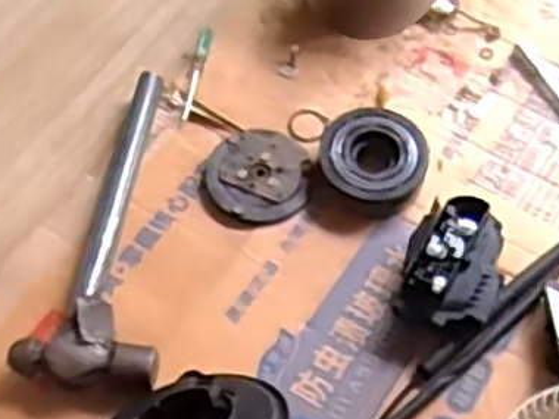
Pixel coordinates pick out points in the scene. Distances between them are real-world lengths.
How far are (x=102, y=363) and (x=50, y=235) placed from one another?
0.156m

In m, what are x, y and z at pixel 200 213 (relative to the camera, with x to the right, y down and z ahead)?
(-0.074, 0.004, 0.875)

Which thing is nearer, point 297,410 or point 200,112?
point 297,410

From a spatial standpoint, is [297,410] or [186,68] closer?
[297,410]

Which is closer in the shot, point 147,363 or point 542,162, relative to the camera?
point 147,363

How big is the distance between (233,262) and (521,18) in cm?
43.4

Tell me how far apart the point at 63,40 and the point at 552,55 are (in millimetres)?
530

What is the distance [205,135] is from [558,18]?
412mm

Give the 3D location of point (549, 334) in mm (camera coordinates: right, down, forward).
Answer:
(235, 109, 786)

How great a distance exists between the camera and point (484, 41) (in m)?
0.986

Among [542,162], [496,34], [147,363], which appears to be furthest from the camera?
[496,34]

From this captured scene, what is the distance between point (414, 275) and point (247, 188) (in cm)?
19.3

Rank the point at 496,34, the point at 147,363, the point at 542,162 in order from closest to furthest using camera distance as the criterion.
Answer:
the point at 147,363 < the point at 542,162 < the point at 496,34

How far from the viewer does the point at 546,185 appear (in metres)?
0.883

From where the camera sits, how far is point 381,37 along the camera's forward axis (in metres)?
0.997

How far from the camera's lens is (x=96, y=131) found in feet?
3.103

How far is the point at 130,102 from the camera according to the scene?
3.085ft

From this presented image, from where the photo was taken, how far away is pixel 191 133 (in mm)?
920

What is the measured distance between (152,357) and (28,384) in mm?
108

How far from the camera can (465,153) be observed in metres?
0.909

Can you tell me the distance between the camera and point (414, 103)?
3.081 feet

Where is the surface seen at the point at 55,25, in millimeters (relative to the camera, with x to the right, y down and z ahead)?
(-247, -203, 1032)

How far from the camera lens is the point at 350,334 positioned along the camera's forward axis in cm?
81.4
